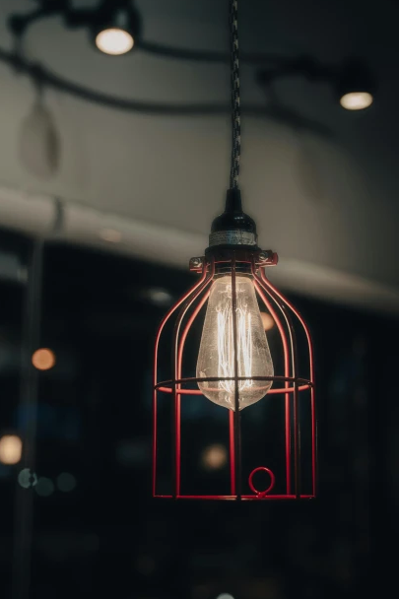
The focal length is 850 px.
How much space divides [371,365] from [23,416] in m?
1.50

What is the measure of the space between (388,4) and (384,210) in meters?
0.84

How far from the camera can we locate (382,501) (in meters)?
3.06

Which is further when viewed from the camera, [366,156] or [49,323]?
[366,156]

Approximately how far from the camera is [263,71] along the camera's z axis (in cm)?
277

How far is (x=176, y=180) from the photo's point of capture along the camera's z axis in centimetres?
248

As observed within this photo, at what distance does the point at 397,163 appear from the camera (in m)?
3.29

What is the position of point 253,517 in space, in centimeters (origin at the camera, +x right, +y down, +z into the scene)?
(17, 67, 259)

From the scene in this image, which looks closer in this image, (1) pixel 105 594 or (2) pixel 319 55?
(1) pixel 105 594

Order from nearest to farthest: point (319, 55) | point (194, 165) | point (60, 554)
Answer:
1. point (60, 554)
2. point (194, 165)
3. point (319, 55)

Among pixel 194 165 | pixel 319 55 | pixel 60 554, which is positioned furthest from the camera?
pixel 319 55

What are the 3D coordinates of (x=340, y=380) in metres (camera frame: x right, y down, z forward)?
(0.49, 0.28, 2.96)

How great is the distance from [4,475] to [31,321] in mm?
374

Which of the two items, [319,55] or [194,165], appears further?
[319,55]

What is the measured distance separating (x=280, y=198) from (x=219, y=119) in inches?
13.7

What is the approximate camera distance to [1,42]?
2.12 meters

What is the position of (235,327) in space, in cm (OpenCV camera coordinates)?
(5, 4, 109)

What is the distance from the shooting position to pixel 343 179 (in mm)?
3019

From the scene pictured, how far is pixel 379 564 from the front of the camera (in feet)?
9.87

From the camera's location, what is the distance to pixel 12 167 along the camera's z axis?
2092mm

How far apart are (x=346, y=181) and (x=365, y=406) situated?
810 millimetres

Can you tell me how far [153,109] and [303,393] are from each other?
3.33 feet

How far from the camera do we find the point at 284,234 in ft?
9.05
